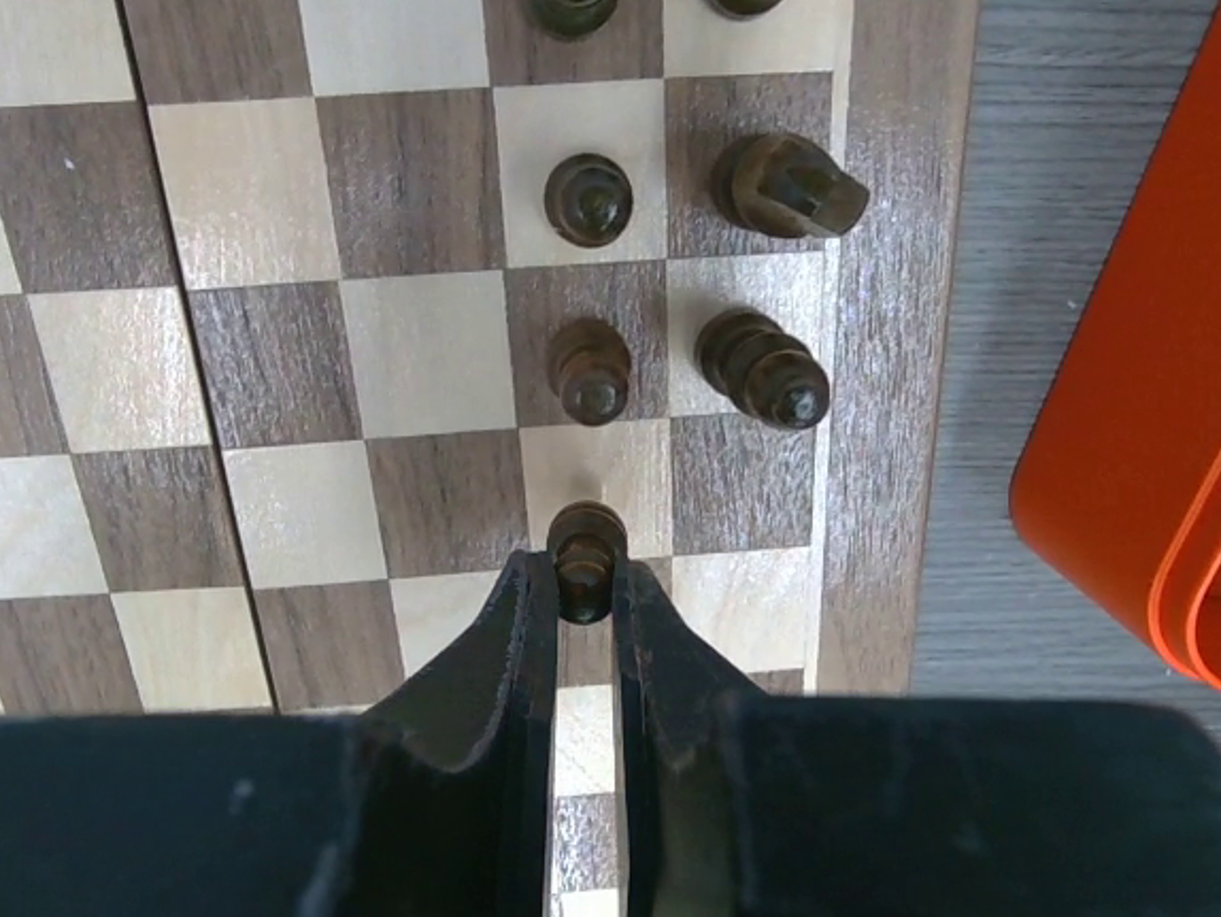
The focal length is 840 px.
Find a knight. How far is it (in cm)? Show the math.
Position in the image: (785, 186)
Edges: (792, 135), (792, 239)
Size in pixels = 239 - 135 = 104 px
Real size ≈ 1.5 cm
Depth = focal length * real size / size in pixels = 840 * 1.5 / 104 = 12.1 cm
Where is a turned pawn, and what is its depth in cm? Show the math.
Position in the image: (586, 537)
Edges: (554, 563), (615, 563)
Size in pixels = 615 - 554 = 61 px
Real size ≈ 1.0 cm
Depth = focal length * real size / size in pixels = 840 * 1.0 / 61 = 13.8 cm
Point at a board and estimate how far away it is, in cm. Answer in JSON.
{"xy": [239, 392], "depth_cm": 15.7}
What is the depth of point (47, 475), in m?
0.161
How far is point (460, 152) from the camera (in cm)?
14.5
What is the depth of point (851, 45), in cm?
14.3
